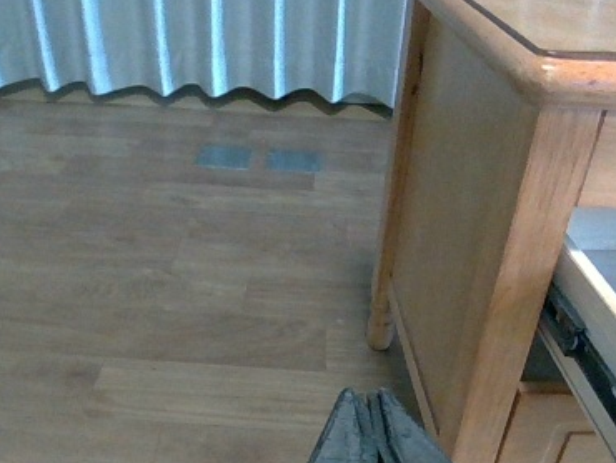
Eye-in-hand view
At what distance from the camera does the spot at pixel (35,205) appear? 4.5ft
Does the spot at pixel (228,190) lie beyond 7ft of the camera? (yes/no) no
distance the spot at pixel (240,230) and the spot at pixel (163,400) 1.6ft
Need depth of the spot at pixel (187,184) from the camera. 5.0ft
Could you check which is nearer to the camera, the spot at pixel (163,400) or the spot at pixel (290,272)? the spot at pixel (163,400)
what is distance between the spot at pixel (290,272) and the spot at pixel (187,184) 1.5ft
which of the spot at pixel (240,230) and the spot at pixel (127,110) does the camera see from farther away the spot at pixel (127,110)
